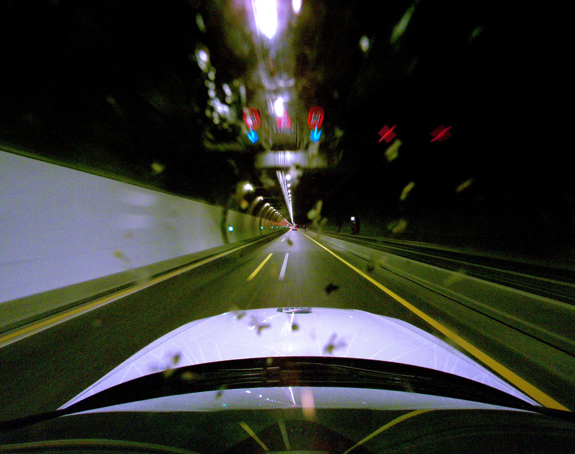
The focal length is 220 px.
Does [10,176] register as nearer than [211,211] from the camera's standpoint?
Yes

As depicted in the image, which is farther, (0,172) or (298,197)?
(298,197)

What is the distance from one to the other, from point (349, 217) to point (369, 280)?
35.5 meters

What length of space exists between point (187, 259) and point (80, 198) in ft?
15.2

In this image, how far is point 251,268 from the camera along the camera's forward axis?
26.3 ft

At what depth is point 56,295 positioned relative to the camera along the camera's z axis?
465 cm

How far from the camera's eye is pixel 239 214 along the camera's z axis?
23.2m

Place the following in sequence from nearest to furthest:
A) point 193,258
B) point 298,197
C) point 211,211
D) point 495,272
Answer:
point 495,272 < point 193,258 < point 211,211 < point 298,197

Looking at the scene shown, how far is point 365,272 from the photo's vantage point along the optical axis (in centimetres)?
704

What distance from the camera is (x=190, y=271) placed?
24.6 ft

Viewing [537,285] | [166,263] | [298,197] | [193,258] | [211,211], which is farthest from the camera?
[298,197]

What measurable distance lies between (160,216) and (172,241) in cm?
137

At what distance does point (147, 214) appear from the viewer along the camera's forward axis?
881 centimetres

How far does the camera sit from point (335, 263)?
342 inches

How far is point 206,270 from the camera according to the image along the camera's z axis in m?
7.65

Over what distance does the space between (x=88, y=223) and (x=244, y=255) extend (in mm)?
6582

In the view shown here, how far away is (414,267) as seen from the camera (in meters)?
5.77

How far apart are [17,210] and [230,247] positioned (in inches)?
450

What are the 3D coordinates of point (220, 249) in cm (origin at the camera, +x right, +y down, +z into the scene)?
(-459, 152, 1387)

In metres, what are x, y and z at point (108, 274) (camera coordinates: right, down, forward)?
(-5.60, 1.46, 6.58)

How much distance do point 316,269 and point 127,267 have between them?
6491 mm

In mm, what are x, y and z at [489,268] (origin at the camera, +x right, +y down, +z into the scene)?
(6703, 1434, 7265)

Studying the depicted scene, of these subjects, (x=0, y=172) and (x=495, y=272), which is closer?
(x=0, y=172)
